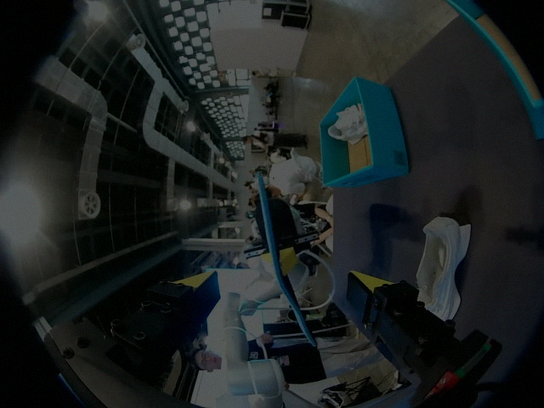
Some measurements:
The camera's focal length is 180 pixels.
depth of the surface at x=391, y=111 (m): 0.4
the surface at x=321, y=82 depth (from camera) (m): 2.9
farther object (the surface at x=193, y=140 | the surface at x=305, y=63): surface at x=193, y=140
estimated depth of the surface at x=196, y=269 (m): 6.5
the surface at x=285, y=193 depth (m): 2.3
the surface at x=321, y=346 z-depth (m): 1.0
